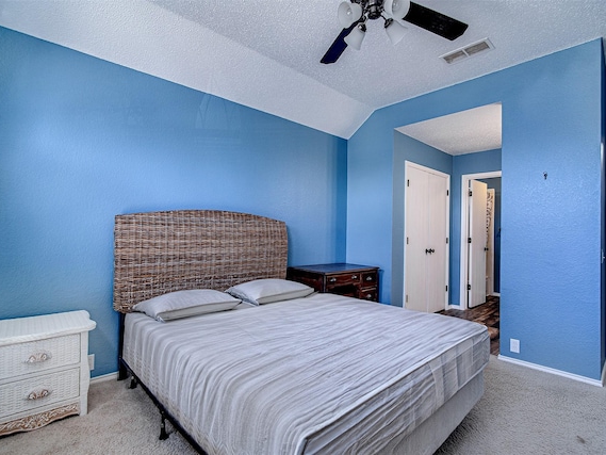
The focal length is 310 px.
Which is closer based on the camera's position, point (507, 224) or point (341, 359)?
point (341, 359)

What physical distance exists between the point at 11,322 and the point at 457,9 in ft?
12.2

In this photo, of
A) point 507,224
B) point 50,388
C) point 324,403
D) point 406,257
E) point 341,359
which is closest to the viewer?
point 324,403

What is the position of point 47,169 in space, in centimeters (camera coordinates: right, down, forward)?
(-182, -41, 223)

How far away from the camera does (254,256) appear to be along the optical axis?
10.6 feet

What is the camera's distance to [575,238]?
256 cm

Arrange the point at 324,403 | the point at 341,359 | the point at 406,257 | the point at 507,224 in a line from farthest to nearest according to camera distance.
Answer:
the point at 406,257 → the point at 507,224 → the point at 341,359 → the point at 324,403

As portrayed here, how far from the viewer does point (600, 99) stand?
2.47m

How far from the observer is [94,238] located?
2420 mm

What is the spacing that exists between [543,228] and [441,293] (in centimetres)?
235

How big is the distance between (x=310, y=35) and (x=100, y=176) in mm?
2031

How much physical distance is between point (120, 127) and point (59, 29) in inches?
27.9

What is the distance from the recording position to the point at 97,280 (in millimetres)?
2435

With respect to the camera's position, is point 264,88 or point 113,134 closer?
point 113,134

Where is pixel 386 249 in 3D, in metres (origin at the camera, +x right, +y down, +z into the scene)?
(1.06, 0.29, 3.90)

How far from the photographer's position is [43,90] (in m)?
2.21

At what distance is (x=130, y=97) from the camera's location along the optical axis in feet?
8.45

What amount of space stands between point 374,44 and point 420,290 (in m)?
3.20

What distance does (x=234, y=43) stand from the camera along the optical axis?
8.86 feet

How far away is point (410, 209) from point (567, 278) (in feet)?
6.24

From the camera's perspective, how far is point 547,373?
264cm

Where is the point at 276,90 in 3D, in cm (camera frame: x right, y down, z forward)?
(-28, -146, 329)

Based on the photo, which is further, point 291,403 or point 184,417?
point 184,417
